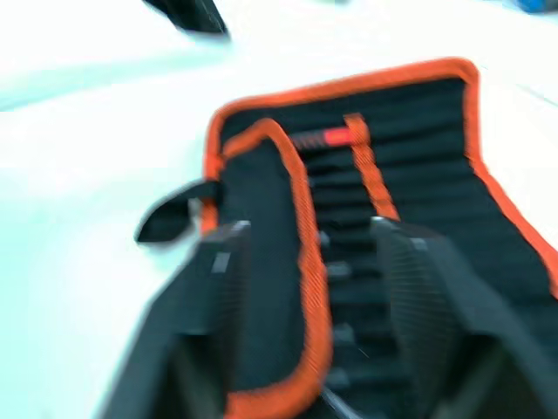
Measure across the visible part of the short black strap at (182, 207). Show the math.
True span ≈ 5.2 cm
Edges: (139, 242), (216, 181)
Span in the image = √((216 − 139)² + (242 − 181)²) = 98 px
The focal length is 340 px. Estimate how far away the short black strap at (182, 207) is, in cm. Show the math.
Distance from the camera = focal length × true span / span in the image = 340 × 5.2 / 98 = 18.0 cm
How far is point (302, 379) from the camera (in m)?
0.129
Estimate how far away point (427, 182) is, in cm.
18.7
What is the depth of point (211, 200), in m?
0.191
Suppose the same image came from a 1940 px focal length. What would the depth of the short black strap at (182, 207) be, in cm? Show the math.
Distance from the camera = focal length × true span / span in the image = 1940 × 5.2 / 98 = 102.9 cm
